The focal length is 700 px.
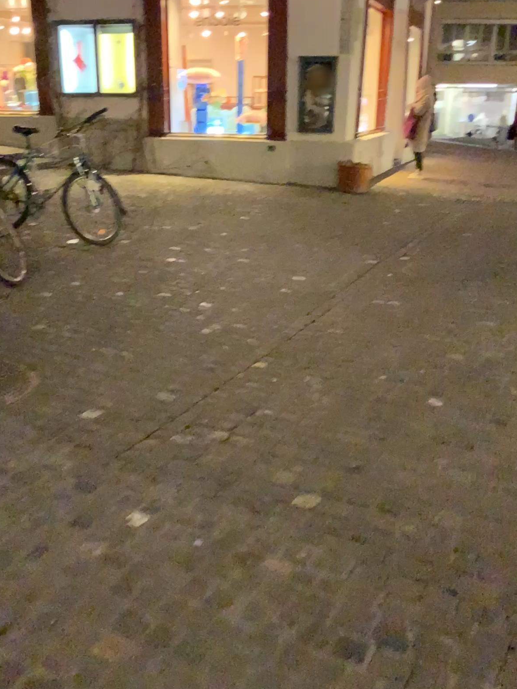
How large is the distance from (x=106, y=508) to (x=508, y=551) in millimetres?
1293

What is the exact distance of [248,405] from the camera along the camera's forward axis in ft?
10.5

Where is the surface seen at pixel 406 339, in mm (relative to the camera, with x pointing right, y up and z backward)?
(855, 27, -4071)

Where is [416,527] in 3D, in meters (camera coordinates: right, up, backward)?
(0.51, -0.59, -2.27)

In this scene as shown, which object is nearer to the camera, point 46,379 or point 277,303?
point 46,379

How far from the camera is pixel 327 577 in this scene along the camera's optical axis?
79.9 inches

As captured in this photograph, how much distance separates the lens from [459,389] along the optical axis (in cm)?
340

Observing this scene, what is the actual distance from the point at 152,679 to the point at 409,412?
6.14ft

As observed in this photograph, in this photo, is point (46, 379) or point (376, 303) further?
point (376, 303)

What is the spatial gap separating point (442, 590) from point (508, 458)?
33.6 inches

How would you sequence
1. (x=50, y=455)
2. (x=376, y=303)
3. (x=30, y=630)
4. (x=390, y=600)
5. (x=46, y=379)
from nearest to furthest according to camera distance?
1. (x=30, y=630)
2. (x=390, y=600)
3. (x=50, y=455)
4. (x=46, y=379)
5. (x=376, y=303)

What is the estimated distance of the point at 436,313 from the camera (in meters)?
4.51

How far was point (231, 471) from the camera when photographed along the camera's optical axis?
103 inches

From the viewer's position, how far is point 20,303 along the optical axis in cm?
465

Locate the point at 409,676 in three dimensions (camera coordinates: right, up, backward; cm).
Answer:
(36, -79, -166)

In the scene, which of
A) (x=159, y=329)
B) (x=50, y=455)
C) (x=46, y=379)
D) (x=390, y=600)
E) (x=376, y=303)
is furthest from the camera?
(x=376, y=303)

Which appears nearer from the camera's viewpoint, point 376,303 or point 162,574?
point 162,574

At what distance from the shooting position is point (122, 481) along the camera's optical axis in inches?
99.7

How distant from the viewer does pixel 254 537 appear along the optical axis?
7.24 feet

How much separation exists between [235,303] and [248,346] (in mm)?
844

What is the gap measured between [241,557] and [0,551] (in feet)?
2.41

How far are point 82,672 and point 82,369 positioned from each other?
2.11 m

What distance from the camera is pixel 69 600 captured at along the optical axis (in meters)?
1.90
